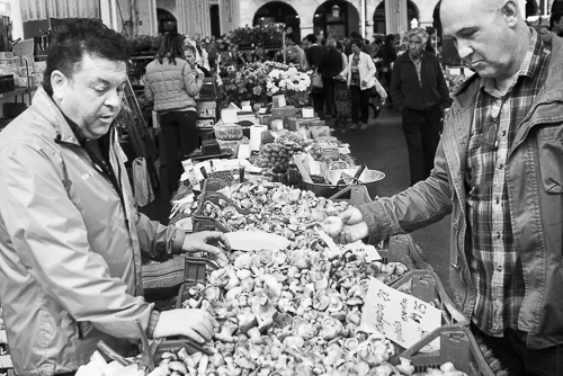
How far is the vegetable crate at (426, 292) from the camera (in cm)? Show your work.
Opposite edges: (396, 280), (467, 322)
Actual size ~ 23.7 cm
Size in pixels = sqrt((467 - 396)**2 + (322 - 280)**2) = 82 px
Focal length ~ 730 px
Distance = focal length * actual size / size in pixels = 730 * 23.7 / 82 = 211.0 cm
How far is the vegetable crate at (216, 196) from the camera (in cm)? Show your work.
Opposite edges: (193, 213), (249, 213)
Actual size ~ 26.2 cm
Size in pixels = 249 - 193 = 56 px
Distance = focal length * actual size / size in pixels = 730 * 26.2 / 56 = 341.5 cm
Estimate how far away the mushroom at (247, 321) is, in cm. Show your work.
Opposite edges: (245, 310), (245, 333)
Actual size ~ 6.3 cm
Size in pixels = 333 - 310 = 23 px
Distance = focal length * actual size / size in pixels = 730 * 6.3 / 23 = 200.0 cm
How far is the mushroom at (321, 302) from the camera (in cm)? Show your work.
Opposite edges: (313, 301), (330, 301)
Actual size ~ 5.2 cm
Size in pixels = 330 - 313 = 17 px
Distance = focal length * actual size / size in pixels = 730 * 5.2 / 17 = 223.3 cm
